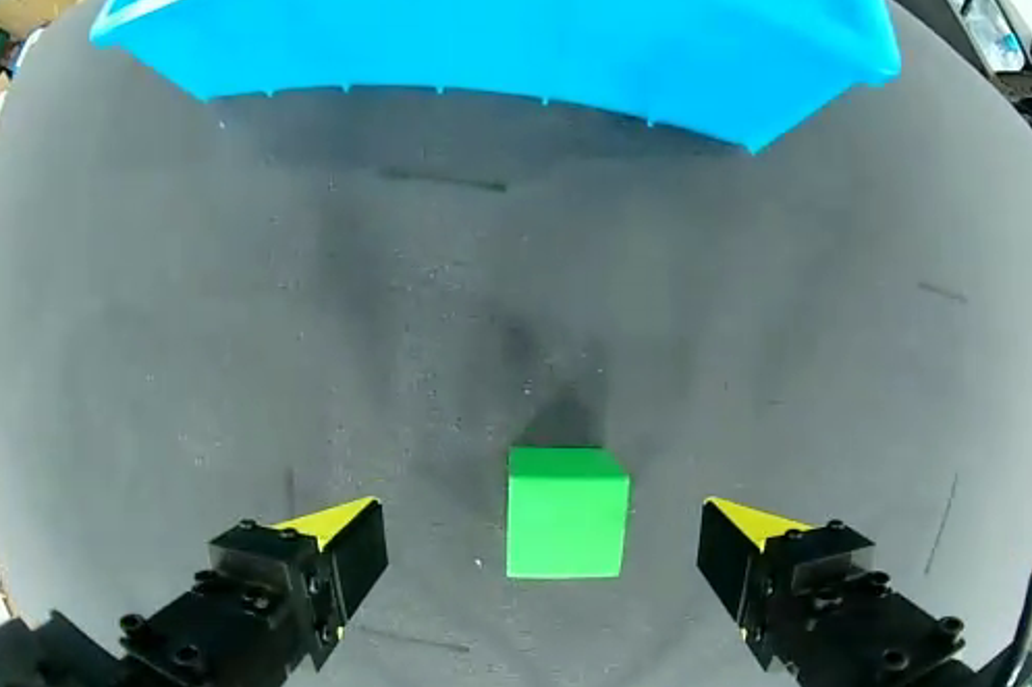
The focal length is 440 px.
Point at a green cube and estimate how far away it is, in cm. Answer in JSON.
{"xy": [567, 513], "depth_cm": 9.7}
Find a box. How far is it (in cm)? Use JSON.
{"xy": [547, 13], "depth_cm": 7.7}
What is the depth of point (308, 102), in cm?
11.2
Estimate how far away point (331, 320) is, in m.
0.118
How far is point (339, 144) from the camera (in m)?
0.115
